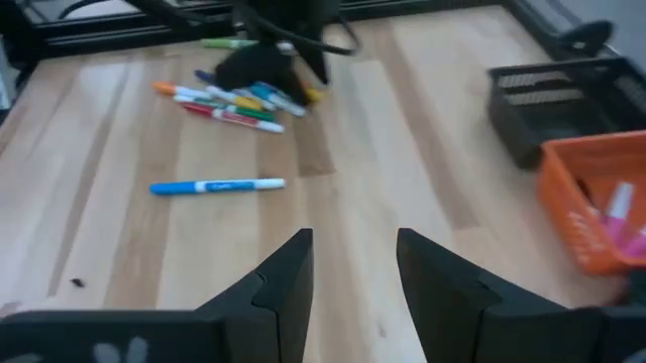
shift to point the jaws at the black bin at (572, 99) (m; positive means left and down):
(-0.280, -0.014)
the orange bin at (590, 162) offset from gripper (L/R) (m; positive means left):
-0.239
distance from fingertips to the blue marker at (243, 185) (m):
0.238
the orange bin at (590, 162) along-axis distance ahead of gripper (m):
0.195
